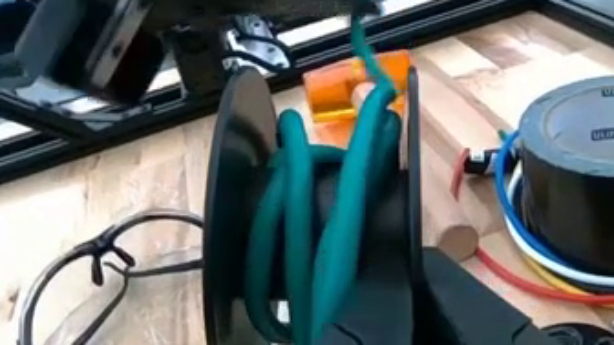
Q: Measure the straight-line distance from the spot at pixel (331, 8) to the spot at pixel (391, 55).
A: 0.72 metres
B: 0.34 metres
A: B
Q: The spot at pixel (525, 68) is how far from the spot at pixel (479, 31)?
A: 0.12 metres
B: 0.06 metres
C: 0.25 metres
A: A
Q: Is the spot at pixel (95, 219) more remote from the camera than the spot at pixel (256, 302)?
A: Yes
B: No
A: A
